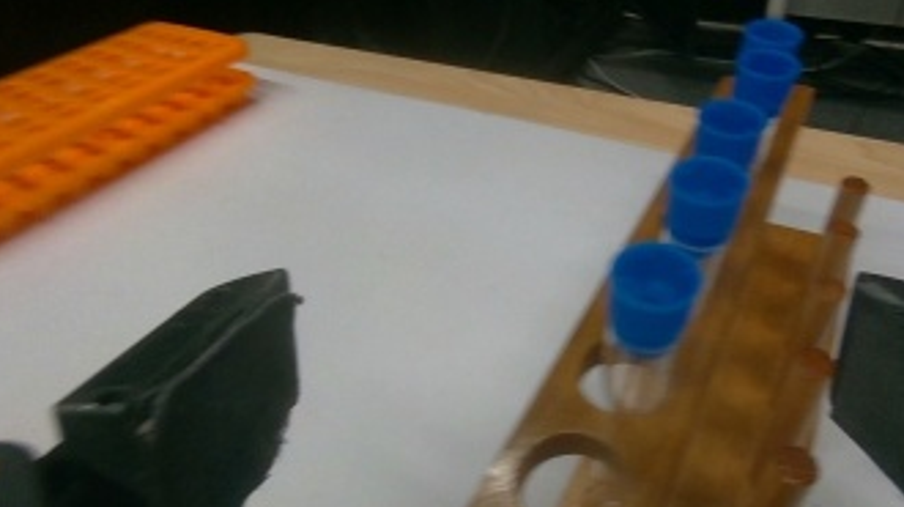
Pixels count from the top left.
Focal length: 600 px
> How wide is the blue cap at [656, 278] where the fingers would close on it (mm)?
14 millimetres
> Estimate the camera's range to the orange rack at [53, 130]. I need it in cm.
36.6 centimetres
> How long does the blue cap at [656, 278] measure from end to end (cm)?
2.0 centimetres
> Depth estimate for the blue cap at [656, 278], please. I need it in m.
0.110 metres
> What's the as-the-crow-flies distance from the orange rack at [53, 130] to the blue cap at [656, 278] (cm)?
40.9 centimetres
